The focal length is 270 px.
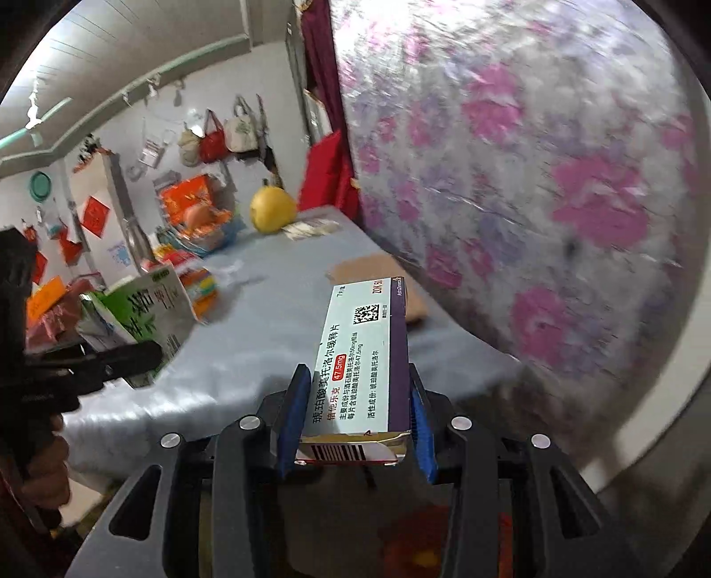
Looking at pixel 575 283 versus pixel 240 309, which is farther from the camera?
pixel 240 309

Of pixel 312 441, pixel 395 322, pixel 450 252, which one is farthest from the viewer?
pixel 450 252

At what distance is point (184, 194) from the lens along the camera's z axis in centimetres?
188.5

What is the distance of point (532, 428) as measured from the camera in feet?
0.985

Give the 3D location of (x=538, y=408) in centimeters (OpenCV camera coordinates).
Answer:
(24.2, 14.1, 28.5)

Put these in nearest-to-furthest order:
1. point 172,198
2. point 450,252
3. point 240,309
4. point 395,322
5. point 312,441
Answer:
1. point 312,441
2. point 395,322
3. point 240,309
4. point 450,252
5. point 172,198

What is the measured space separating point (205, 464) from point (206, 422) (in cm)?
19.7

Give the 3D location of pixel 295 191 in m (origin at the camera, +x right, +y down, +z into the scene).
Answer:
(-0.585, -1.046, 2.401)

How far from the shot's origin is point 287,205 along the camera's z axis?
27.33 inches

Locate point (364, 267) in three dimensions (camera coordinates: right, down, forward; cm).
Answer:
(1.0, -4.6, 35.7)

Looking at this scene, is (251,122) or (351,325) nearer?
(351,325)

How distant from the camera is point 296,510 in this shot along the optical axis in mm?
691

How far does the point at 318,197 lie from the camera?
106.6 cm

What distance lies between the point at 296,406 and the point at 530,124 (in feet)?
1.024

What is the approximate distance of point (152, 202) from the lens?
206.2 cm

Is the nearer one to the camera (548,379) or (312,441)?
(312,441)

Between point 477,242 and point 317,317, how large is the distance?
0.271 meters

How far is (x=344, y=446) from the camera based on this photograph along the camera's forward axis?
0.088 metres

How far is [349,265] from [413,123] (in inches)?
12.31

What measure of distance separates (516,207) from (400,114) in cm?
34.9

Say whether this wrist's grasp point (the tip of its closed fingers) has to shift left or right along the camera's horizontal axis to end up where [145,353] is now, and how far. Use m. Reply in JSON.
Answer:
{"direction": "left", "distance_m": 0.127}

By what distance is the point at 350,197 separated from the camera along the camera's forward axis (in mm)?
1034

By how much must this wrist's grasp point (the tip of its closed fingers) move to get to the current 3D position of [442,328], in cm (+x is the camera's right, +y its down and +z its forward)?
(8.0, -1.2, 12.1)

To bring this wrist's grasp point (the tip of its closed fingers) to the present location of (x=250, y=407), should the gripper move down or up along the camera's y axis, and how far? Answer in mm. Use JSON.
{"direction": "down", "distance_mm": 58}

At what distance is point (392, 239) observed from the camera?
2.428 ft

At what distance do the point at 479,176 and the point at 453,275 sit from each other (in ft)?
0.687

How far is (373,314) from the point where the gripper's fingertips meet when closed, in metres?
0.032
